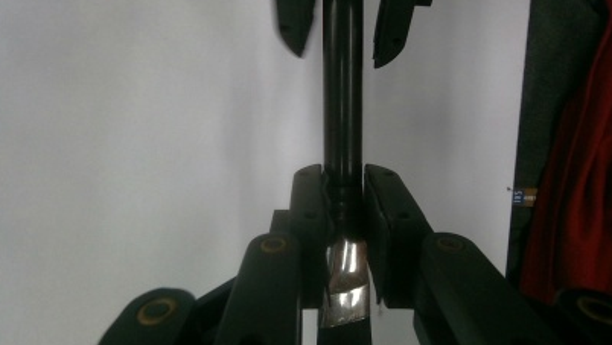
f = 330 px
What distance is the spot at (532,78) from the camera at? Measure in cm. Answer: 23.7 cm
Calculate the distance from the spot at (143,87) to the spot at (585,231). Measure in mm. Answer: 260 mm
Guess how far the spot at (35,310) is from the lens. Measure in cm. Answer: 14.3 cm
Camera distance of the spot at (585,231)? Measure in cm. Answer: 19.6 cm
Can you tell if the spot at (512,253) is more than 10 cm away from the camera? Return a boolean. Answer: true
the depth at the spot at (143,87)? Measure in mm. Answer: 153 mm
